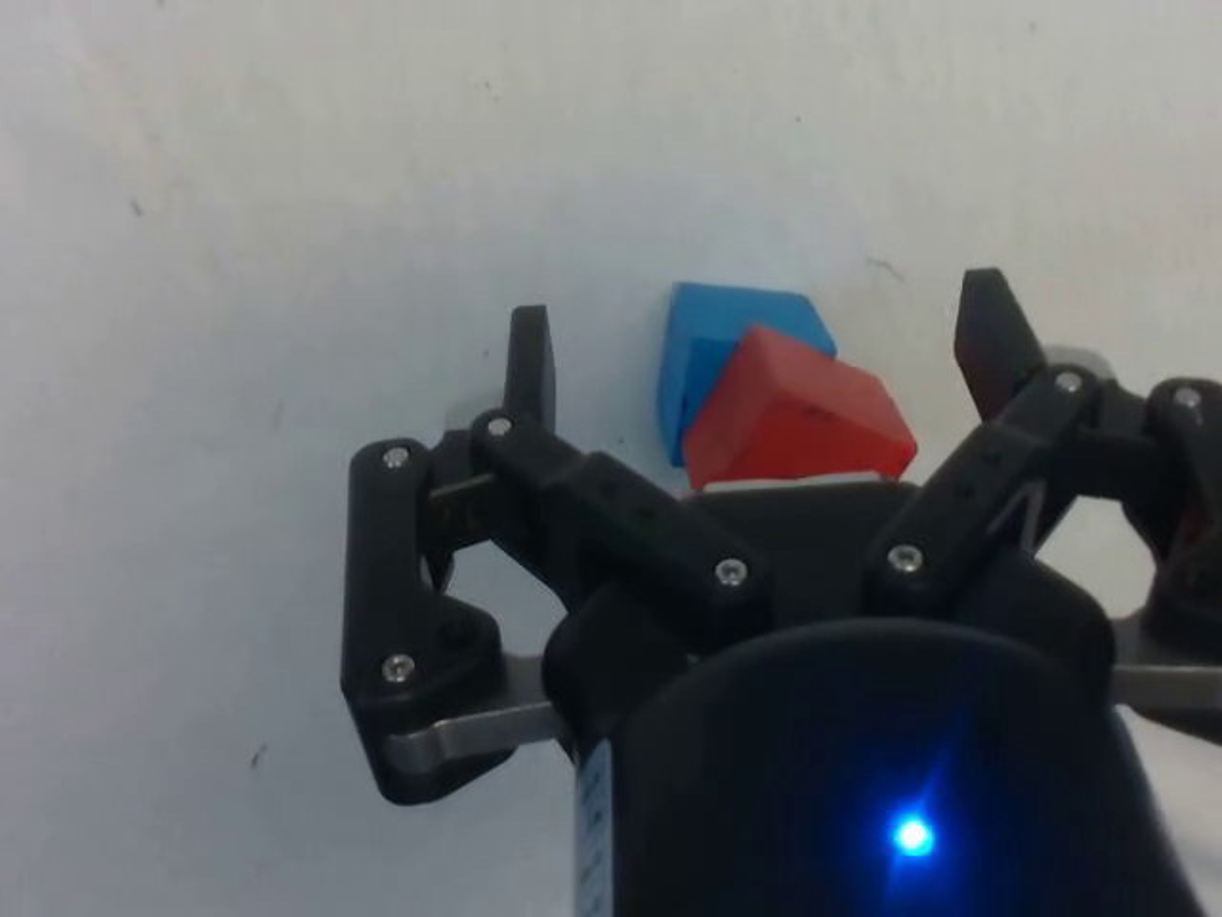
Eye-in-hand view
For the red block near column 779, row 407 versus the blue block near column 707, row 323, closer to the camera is the red block.
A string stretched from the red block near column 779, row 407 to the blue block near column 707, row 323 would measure 6.6 cm.
